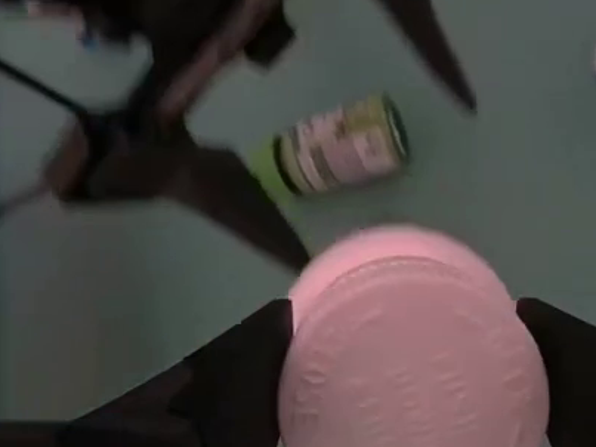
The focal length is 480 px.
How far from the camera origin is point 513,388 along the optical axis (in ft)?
0.260

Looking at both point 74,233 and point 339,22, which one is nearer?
point 339,22

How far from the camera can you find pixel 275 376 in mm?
89

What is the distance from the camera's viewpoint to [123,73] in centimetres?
47.1

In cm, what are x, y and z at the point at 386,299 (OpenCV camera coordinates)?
(1.5, 1.3, 8.1)

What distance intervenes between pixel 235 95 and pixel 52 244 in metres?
0.220

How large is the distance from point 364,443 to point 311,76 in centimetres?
32.6

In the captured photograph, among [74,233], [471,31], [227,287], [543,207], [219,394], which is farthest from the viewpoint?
[74,233]

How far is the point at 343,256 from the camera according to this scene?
100 millimetres

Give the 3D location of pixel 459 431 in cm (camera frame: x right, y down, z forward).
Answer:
(2.9, 3.8, 8.2)

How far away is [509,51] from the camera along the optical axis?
302mm

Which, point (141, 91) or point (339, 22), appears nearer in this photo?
point (141, 91)

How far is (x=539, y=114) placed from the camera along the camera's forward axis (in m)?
0.284

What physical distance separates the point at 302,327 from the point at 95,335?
0.377 meters

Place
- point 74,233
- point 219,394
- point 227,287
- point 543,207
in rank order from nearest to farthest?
point 219,394 < point 543,207 < point 227,287 < point 74,233

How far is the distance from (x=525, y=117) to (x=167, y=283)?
0.951ft

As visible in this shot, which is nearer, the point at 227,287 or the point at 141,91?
the point at 141,91

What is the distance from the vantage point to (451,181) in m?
0.301

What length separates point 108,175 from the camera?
0.173 metres

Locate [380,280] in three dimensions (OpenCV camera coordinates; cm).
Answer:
(1.4, 1.0, 8.1)

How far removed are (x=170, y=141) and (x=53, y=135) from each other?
1.238 feet

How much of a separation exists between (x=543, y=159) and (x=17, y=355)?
0.461 metres

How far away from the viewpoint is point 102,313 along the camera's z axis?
1.371 feet
